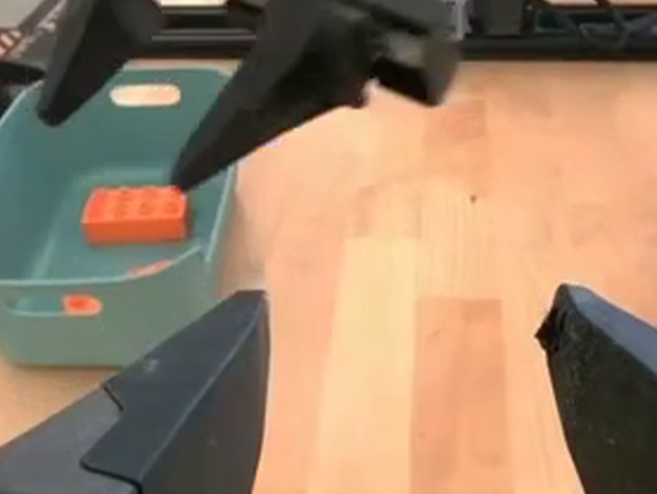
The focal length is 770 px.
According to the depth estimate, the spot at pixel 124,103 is 52.3 centimetres from the camera.
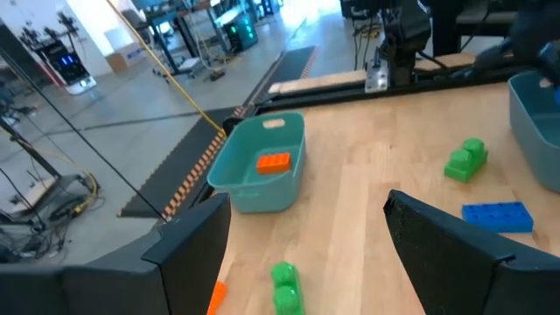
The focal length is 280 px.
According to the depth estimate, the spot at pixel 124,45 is 570.9 centimetres from the camera.
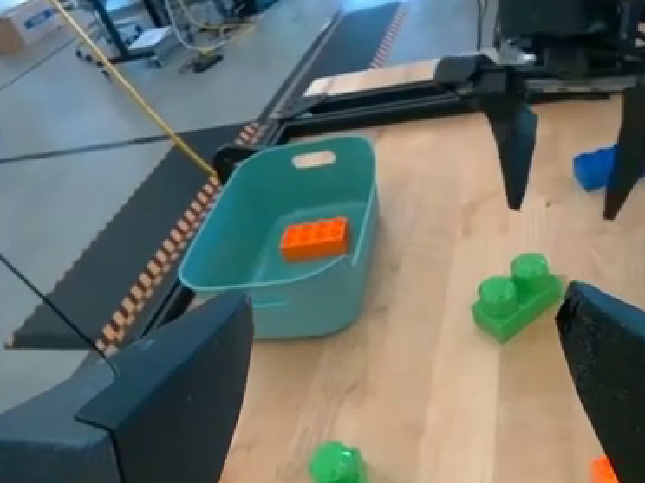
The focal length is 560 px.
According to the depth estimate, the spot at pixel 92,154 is 343.9 centimetres from the camera.
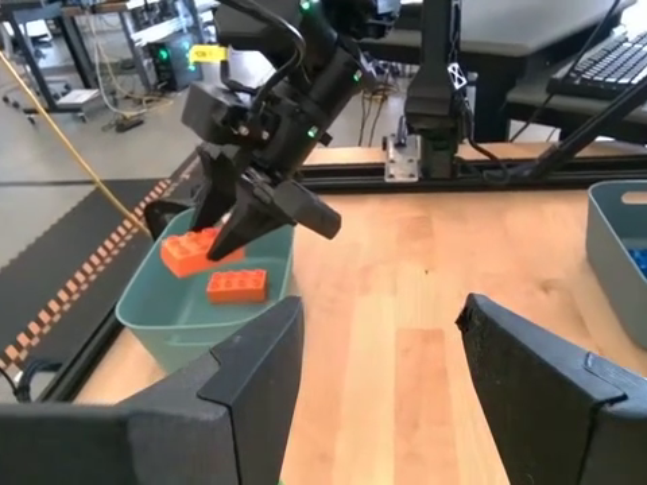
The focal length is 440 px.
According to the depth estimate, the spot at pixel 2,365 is 165.2 centimetres from the camera.
